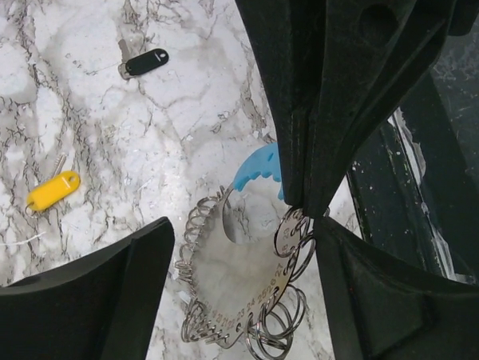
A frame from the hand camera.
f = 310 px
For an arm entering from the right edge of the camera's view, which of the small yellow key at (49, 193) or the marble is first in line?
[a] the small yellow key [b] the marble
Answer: b
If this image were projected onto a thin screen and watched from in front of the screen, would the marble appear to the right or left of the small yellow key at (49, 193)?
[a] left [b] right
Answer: b
